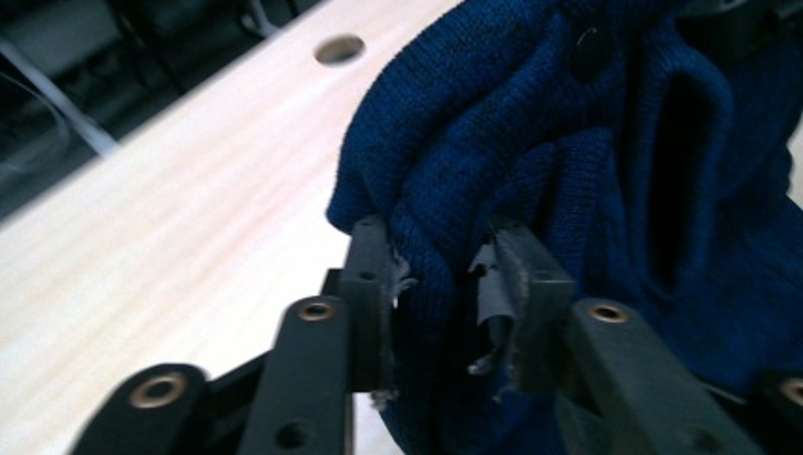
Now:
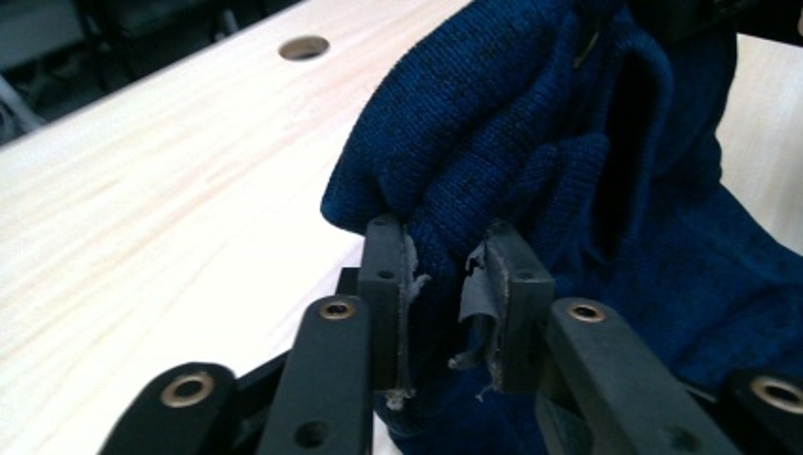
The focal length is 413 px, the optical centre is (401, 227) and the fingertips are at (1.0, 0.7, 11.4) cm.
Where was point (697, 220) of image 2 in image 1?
[764, 242]
